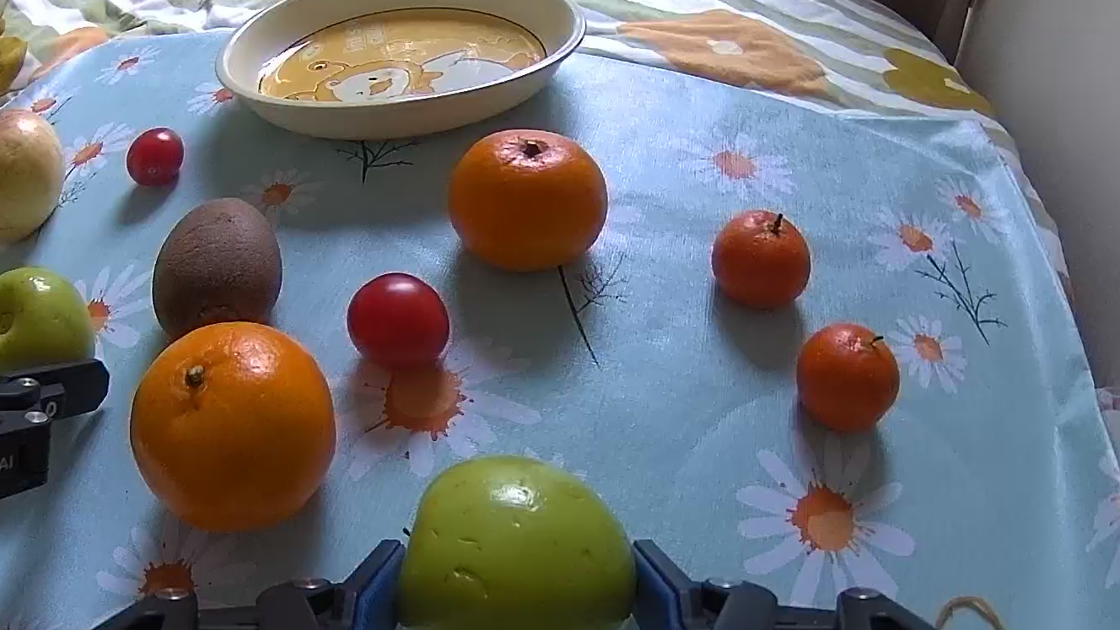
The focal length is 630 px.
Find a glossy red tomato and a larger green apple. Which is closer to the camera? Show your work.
Glossy red tomato: at (394, 318), depth ≈ 18.9 cm
Larger green apple: at (515, 592), depth ≈ 10.8 cm
Compare the depths: 10.8 < 18.9
Closer: larger green apple
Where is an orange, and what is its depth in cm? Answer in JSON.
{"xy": [230, 413], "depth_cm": 14.3}
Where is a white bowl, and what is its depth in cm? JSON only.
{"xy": [520, 2], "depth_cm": 32.6}
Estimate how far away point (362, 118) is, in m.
0.24
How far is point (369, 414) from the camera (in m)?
0.20
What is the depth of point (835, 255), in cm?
24.2
